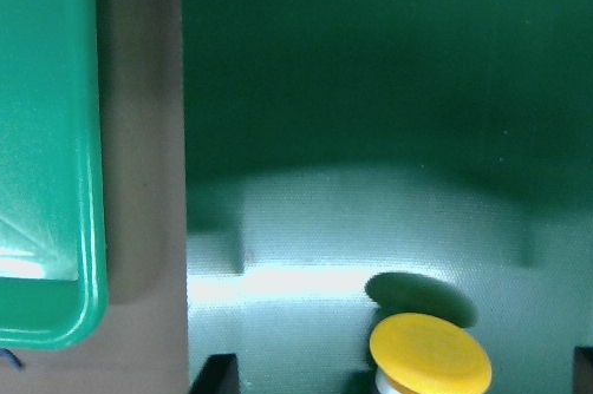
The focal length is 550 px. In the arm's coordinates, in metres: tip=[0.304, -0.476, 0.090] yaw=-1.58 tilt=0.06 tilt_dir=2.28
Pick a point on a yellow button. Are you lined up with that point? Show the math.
Yellow button: pixel (425, 354)
Where the gripper would land: (401, 352)
Gap right in the image ~ 0.008 m
Gap up in the image ~ -0.002 m
Image right, in the arm's axes = (cos(yaw), sin(yaw)) = (cos(-1.58), sin(-1.58)) = (-0.009, -1.000)
Image up, in the arm's axes = (-sin(yaw), cos(yaw)) = (1.000, -0.009)
Move = gap right * image right + gap up * image up = 0.008 * (-0.009, -1.000) + (-0.002) * (1.000, -0.009) = (-0.002, -0.008) m
New position = tip + move = (0.304, -0.476) + (-0.002, -0.008) = (0.302, -0.484) m
Distance to move = sqrt((-0.002)**2 + (-0.008)**2) = 0.008 m
Lined up (within 0.02 m)? 0.008 < 0.02, so yes
